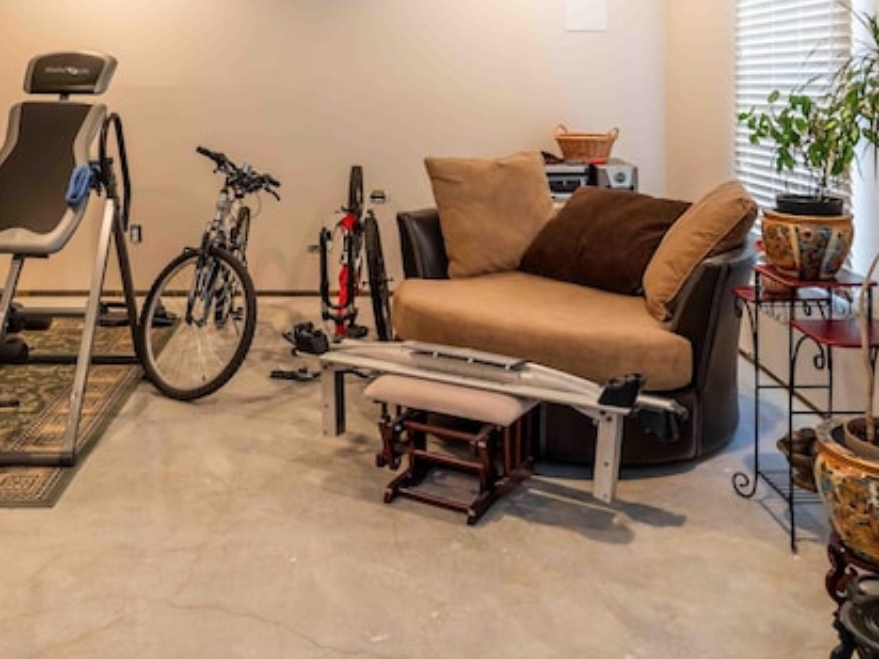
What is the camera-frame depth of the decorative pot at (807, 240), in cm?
271.7
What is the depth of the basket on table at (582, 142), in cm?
520.7
